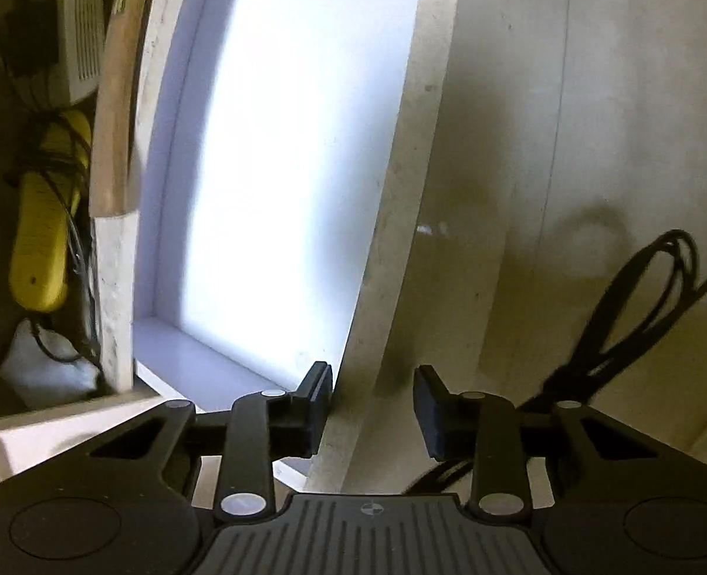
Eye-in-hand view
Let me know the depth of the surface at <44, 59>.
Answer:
22.9 centimeters.
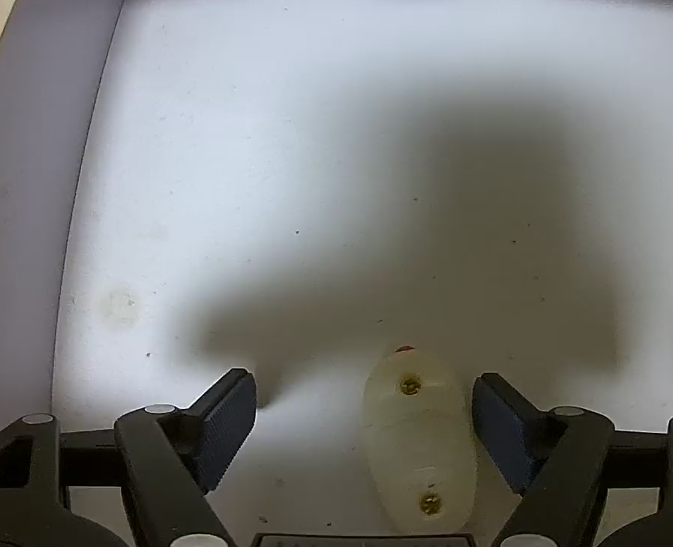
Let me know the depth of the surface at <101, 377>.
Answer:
17.8 centimeters.
